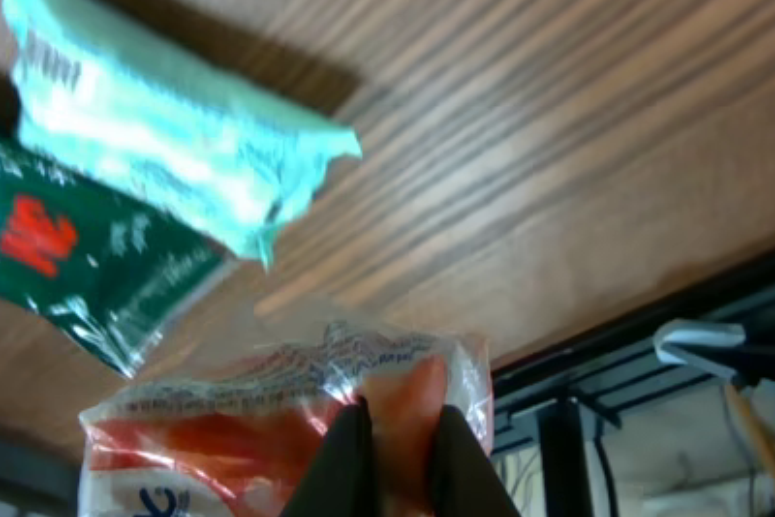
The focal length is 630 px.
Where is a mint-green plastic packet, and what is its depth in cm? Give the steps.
Location: (140, 117)
Edges: (19, 52), (311, 201)
Span in the image = sqrt((311 - 19)^2 + (201 - 52)^2) = 328 px
Actual span ≈ 11.3 cm
Distance = focal length * actual span / span in the image = 630 * 11.3 / 328 = 21.7 cm
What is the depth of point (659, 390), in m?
0.333
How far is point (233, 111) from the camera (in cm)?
21.9
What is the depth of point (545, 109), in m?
0.239
